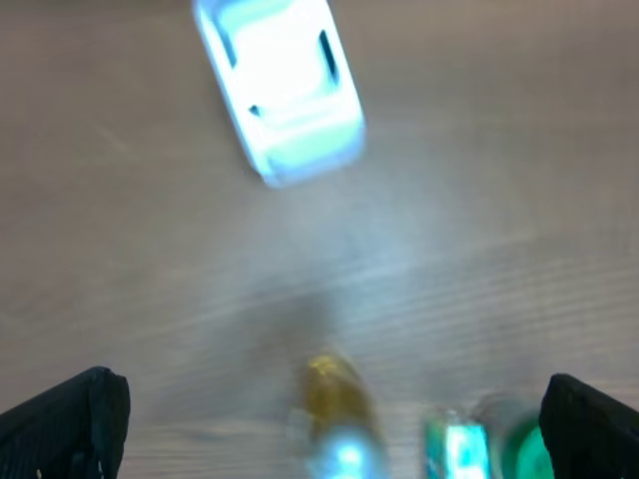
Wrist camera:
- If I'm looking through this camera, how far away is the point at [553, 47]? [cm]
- Approximately 40.4 centimetres.
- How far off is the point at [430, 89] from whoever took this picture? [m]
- Approximately 0.395 metres.
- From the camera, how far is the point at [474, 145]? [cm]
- Approximately 38.5 centimetres.
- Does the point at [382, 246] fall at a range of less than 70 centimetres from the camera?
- Yes.
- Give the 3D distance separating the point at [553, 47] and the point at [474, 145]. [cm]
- Approximately 13.1 centimetres.
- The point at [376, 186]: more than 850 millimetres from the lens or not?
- No.
